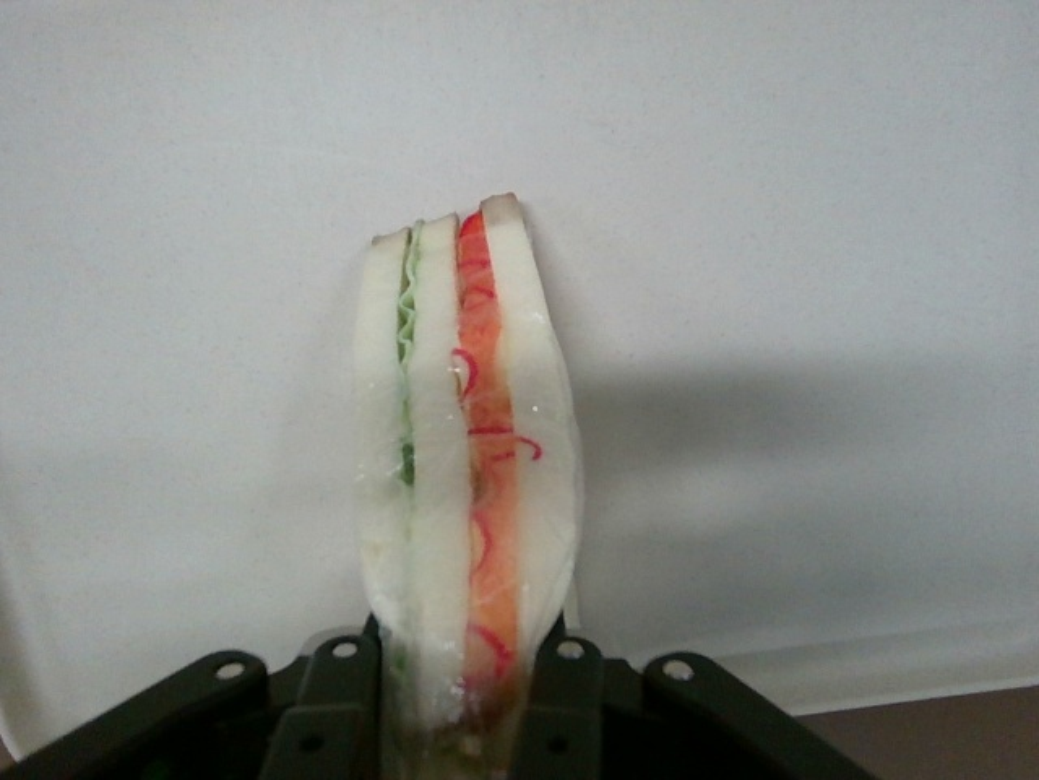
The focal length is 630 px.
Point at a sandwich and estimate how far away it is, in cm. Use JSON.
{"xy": [463, 472], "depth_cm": 13.2}
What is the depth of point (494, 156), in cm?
19.0
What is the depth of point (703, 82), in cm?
18.6
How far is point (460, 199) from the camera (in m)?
0.19
